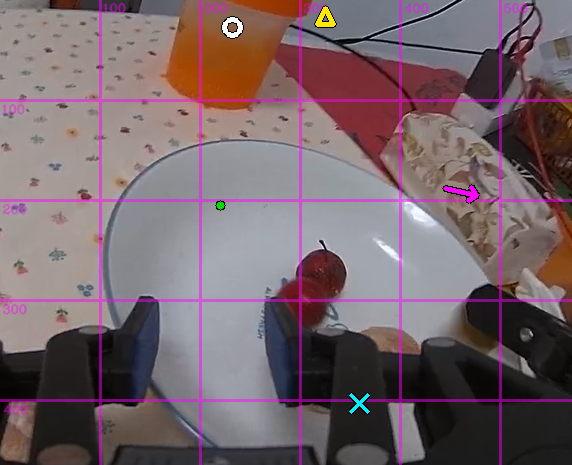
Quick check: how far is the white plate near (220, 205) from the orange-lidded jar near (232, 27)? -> About 0.148 meters
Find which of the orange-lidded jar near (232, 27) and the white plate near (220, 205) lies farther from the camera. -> The orange-lidded jar
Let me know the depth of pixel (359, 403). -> About 0.080 meters
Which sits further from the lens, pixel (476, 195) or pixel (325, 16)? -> Pixel (325, 16)
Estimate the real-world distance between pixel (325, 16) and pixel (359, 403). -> About 1.101 meters
